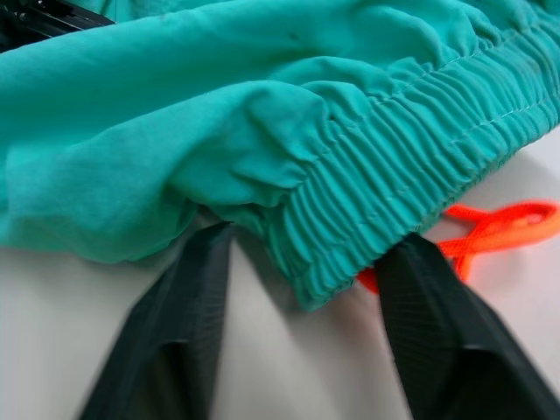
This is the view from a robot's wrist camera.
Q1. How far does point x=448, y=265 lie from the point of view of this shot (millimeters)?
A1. 69

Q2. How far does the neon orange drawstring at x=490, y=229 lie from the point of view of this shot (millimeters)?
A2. 109

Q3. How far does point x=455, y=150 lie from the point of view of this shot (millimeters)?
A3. 75

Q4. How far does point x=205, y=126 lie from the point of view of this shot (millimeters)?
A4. 81

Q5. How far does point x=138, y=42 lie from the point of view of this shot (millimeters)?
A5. 89

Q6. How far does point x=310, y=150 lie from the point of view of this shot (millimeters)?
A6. 85

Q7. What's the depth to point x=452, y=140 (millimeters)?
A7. 76

